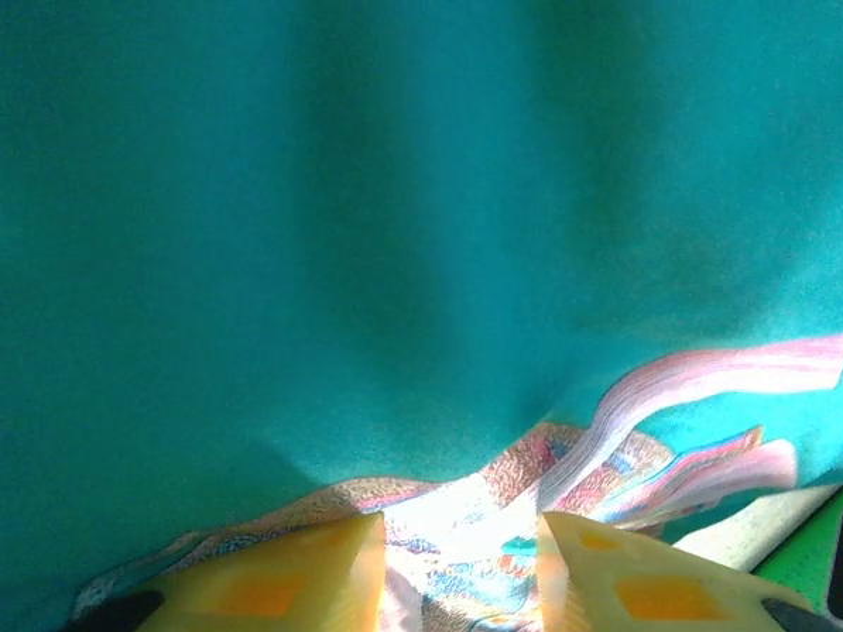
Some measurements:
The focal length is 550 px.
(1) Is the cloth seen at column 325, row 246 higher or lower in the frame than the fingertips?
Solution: higher
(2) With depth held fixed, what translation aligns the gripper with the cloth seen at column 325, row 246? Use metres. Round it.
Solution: left: 0.02 m, up: 0.05 m
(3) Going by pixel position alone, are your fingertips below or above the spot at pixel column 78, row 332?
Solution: below
